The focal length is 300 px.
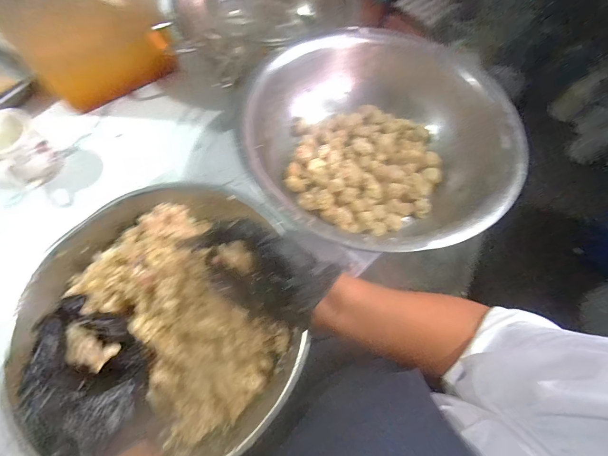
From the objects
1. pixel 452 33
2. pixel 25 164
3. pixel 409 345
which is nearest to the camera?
pixel 409 345

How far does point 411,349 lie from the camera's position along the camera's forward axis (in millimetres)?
276

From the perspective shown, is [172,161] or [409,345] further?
[172,161]

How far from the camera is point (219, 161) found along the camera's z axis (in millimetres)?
547

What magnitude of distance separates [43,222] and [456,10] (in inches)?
68.52

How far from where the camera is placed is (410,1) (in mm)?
1537

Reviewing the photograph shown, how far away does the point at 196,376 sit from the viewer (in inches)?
13.22

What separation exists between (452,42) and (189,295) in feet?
5.699

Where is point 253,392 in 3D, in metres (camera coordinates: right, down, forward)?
(-0.057, 0.186, 0.336)

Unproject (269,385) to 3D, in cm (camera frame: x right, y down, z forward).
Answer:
(-4.0, 18.2, 34.3)

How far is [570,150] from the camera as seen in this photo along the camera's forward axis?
1289 millimetres

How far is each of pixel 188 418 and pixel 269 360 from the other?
10.2 cm

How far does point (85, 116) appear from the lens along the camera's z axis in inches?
22.34

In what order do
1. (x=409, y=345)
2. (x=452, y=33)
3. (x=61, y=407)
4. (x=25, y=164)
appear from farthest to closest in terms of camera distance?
1. (x=452, y=33)
2. (x=25, y=164)
3. (x=409, y=345)
4. (x=61, y=407)

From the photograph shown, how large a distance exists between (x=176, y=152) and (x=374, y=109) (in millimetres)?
384

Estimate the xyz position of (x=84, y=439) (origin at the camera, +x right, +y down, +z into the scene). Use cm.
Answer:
(-15.9, 15.3, 21.5)

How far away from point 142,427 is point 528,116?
186.6 centimetres

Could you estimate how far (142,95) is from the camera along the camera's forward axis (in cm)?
59.8

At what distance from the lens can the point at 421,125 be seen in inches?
21.75

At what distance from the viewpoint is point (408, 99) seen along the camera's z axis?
548 mm

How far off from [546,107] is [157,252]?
5.553 feet

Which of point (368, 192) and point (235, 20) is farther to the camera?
point (235, 20)

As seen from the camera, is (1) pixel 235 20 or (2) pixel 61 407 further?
(1) pixel 235 20
